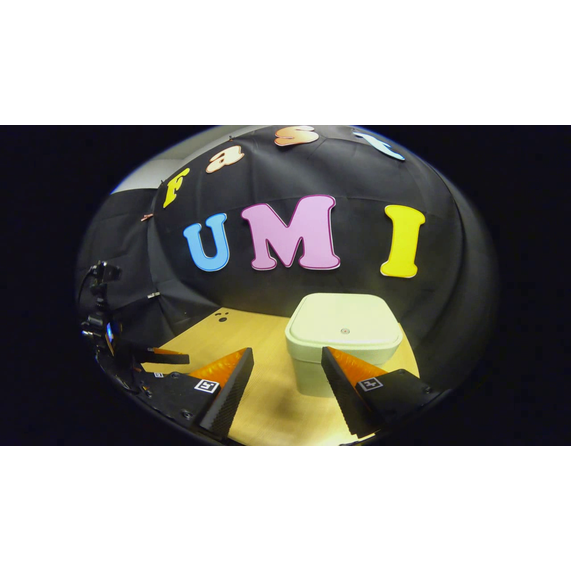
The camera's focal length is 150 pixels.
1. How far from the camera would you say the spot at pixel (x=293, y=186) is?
The camera is 36.0 cm from the spot at pixel (x=293, y=186).
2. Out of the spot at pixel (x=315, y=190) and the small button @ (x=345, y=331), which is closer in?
The small button @ (x=345, y=331).
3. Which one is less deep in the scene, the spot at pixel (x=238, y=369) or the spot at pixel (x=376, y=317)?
The closer one is the spot at pixel (x=238, y=369).
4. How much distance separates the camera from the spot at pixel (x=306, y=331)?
It's roughly 22.0 cm from the lens.
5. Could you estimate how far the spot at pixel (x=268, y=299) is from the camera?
That's 68.6 cm.
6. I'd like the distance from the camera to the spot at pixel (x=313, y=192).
That's 35.5 cm.
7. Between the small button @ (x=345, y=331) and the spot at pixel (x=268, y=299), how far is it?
Looks like 51.2 cm.
